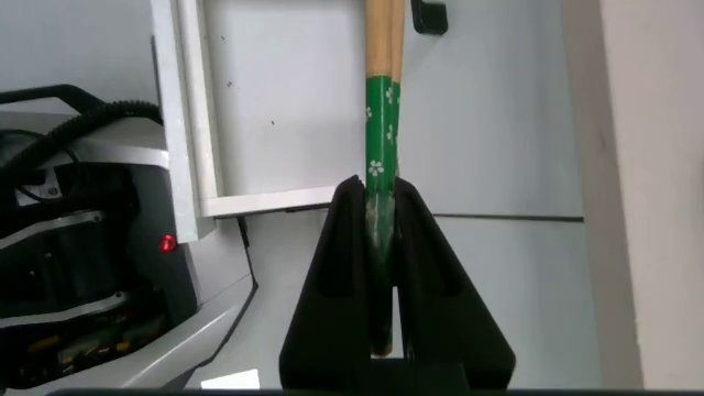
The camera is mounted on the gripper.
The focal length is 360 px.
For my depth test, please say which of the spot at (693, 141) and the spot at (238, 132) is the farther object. I'd go with the spot at (238, 132).
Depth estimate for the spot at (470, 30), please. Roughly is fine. That's 0.24m.
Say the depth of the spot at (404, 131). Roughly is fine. 0.35m.
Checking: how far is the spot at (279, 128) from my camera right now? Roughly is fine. Looks like 0.52m.
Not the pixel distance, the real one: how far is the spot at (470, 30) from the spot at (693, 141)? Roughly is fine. Approximately 0.14m.
